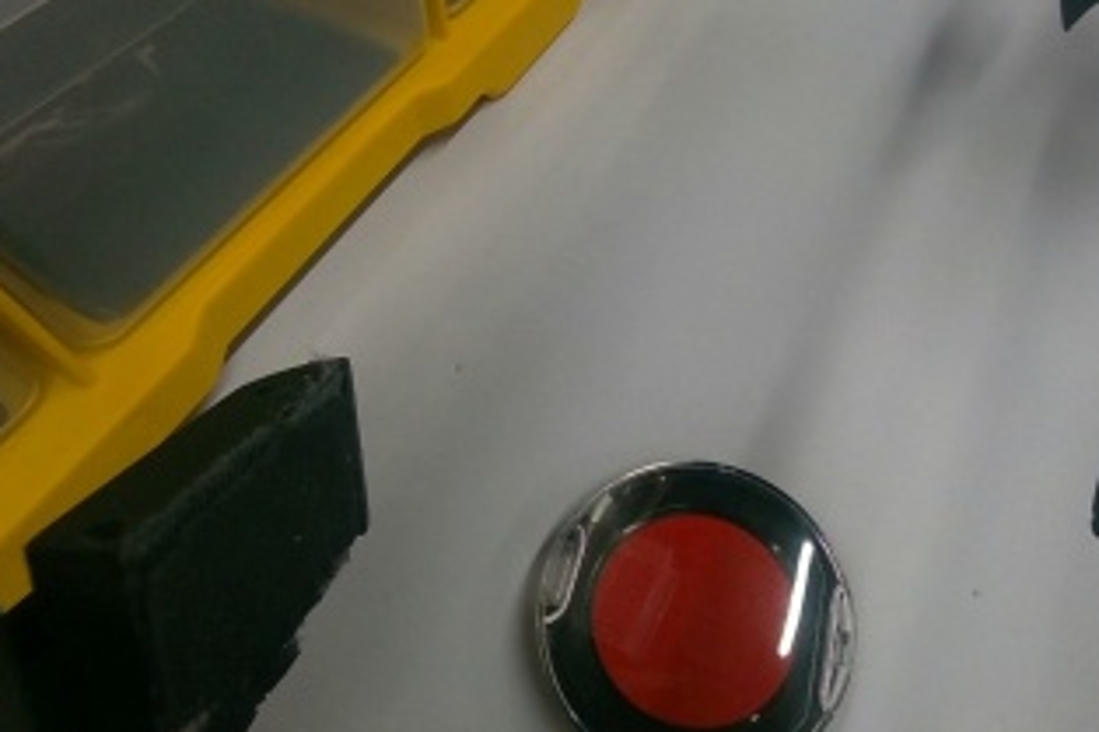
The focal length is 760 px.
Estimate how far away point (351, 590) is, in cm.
15.4
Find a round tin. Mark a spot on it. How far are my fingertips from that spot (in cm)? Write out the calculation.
Where the fingertips would meet: pixel (726, 387), depth ~ 11.4 cm
Round tin: pixel (691, 618), depth ~ 15.0 cm
Forward = object depth - fingertip depth = 15.0 - 11.4 = 3.6 cm
Right of the fingertips ~ -0.4 cm
Down from the fingertips ~ 4.8 cm
Distance = sqrt(forward**2 + right**2 + down**2) = sqrt(3.6**2 + (-0.4)**2 + 4.8**2) = 6.0 cm
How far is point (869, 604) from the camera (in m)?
0.164
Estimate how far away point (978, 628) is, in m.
0.163
